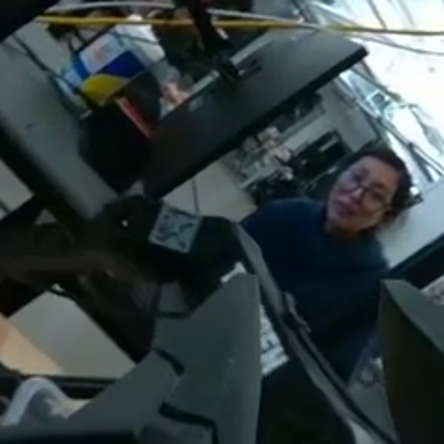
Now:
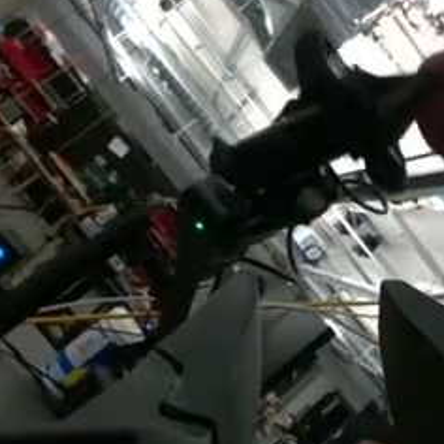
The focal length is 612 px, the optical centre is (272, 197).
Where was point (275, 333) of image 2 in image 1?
[300, 52]
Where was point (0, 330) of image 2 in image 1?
[14, 23]
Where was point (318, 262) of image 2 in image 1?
out of view
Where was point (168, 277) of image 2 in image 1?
out of view
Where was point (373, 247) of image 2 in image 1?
out of view
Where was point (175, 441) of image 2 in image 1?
on the gripper
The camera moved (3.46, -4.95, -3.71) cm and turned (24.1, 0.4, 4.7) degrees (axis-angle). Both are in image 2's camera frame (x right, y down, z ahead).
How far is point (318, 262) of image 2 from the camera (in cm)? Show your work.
Match in image 1: out of view, so can't triangulate
Depth by eye ~ 551.8 cm
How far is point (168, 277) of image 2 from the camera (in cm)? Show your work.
Match in image 1: out of view, so can't triangulate
Depth by eye ~ 113.7 cm
